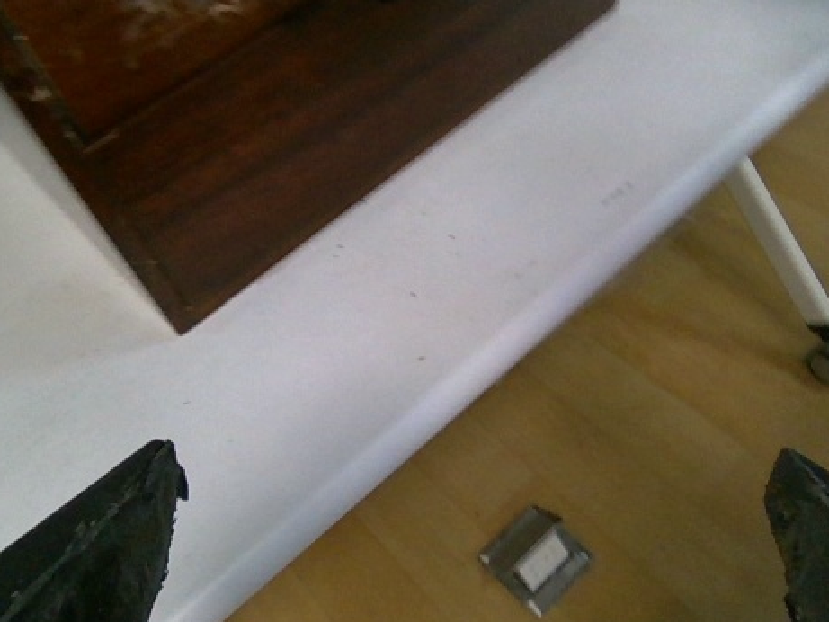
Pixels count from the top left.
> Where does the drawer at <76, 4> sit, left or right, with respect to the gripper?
Left.
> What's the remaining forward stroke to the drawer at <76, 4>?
190 millimetres.
